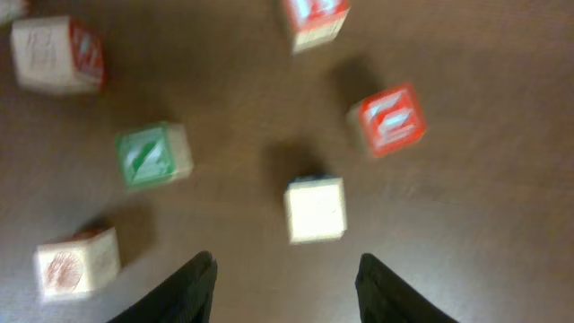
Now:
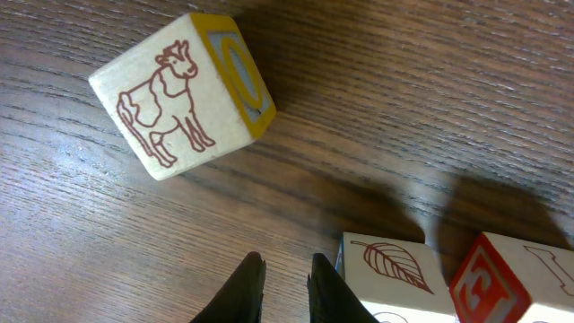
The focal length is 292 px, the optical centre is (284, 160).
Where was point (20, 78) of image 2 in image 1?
out of view
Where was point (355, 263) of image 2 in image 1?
out of view
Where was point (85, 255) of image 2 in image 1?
out of view
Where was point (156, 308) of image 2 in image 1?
out of view
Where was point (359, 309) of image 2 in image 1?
on the gripper
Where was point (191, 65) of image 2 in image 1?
out of view
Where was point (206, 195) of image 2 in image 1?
out of view
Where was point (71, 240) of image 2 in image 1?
out of view
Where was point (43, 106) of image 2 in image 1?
out of view
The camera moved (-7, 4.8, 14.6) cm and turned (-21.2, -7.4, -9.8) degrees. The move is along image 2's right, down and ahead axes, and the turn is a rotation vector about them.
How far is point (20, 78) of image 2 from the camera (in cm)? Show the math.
In image 1: out of view, so can't triangulate
Estimated depth ≈ 10.5 cm
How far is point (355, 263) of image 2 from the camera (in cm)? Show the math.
In image 1: out of view, so can't triangulate
Estimated depth ≈ 9.2 cm
